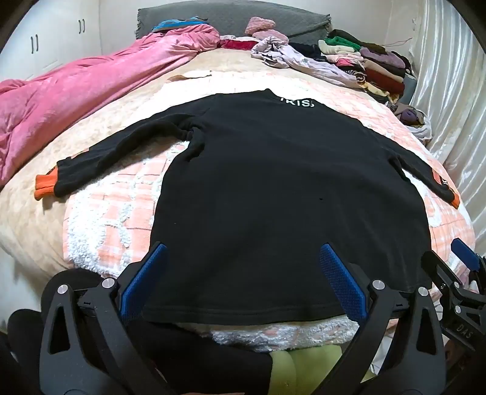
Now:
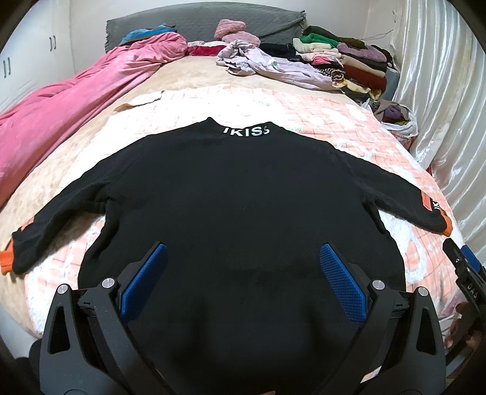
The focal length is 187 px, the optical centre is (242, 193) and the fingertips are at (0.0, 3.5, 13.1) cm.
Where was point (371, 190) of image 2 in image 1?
[394, 152]
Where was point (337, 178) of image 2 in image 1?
[368, 142]
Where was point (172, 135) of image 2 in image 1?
[238, 96]
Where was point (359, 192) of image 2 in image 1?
[386, 152]
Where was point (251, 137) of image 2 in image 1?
[301, 107]
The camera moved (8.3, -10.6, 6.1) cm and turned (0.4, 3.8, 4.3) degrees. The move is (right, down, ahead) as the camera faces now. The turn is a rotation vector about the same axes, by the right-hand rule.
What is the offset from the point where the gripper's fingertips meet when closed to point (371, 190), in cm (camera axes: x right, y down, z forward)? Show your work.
Match in image 1: (394, 152)
Lens distortion: too large to triangulate
Estimated depth ~ 26.9 cm
Right of the camera ~ 22.4 cm
Down from the camera ~ -0.6 cm
From the fingertips = (right, down, depth) - fingertips = (22.4, -0.6, 26.9) - (0.0, 3.5, 13.1) = (22.4, -4.1, 13.8) cm
If I closed now, would that point be between the fingertips? no
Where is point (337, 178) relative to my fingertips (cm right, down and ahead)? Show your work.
Match in image 1: (368, 142)
Lens distortion: too large to triangulate
Estimated depth ~ 29.5 cm
Right of the camera ~ 16.5 cm
Down from the camera ~ -2.6 cm
From the fingertips = (right, down, depth) - fingertips = (16.5, -2.6, 29.5) - (0.0, 3.5, 13.1) = (16.5, -6.1, 16.4) cm
If I closed now, would that point be between the fingertips? no
